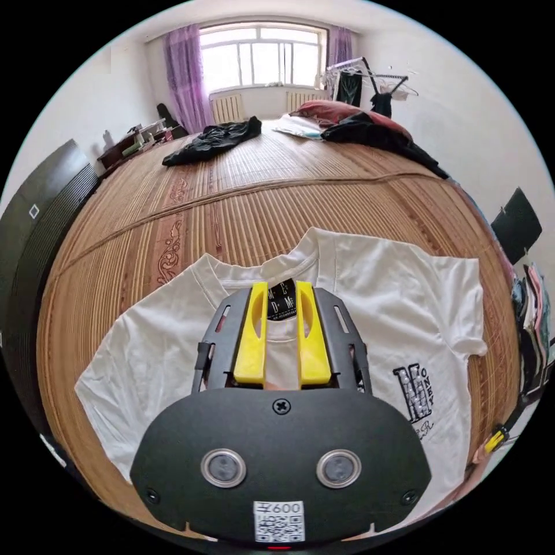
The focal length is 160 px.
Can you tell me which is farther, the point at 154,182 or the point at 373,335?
the point at 154,182

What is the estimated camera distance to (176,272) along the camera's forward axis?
381mm

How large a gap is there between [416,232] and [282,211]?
0.488 meters

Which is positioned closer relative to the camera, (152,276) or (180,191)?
(152,276)

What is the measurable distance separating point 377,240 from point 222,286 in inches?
17.04

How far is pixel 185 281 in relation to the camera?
1.143 feet

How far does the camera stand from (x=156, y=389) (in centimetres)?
24.9

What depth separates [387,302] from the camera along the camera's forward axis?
1.125 feet

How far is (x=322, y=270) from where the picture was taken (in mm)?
372

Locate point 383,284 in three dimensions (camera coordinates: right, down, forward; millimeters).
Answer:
(257, 1, 364)

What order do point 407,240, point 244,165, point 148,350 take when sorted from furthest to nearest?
point 244,165, point 407,240, point 148,350

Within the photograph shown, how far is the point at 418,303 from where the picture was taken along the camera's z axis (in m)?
0.345

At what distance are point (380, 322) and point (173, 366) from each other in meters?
0.465

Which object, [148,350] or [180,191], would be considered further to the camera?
[180,191]

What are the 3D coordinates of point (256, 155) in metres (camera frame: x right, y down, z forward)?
(-0.123, -0.655, 0.684)

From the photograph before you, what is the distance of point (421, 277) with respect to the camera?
37.8 cm

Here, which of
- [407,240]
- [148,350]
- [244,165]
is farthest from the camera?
[244,165]

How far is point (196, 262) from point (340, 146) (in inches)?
41.99

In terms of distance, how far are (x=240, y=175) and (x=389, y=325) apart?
73.6 centimetres

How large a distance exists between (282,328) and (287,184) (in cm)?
50.2

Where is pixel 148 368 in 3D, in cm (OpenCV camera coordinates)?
(-29.9, 19.1, 26.5)

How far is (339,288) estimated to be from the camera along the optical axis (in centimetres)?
35.6

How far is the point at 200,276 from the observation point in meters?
0.353
